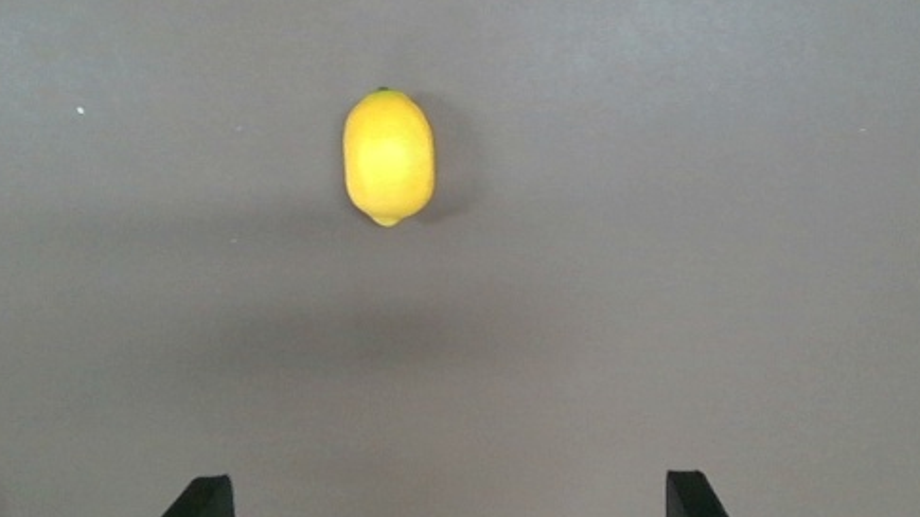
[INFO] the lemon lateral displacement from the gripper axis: Left by 57 millimeters.
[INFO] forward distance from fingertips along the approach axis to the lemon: 315 millimeters.
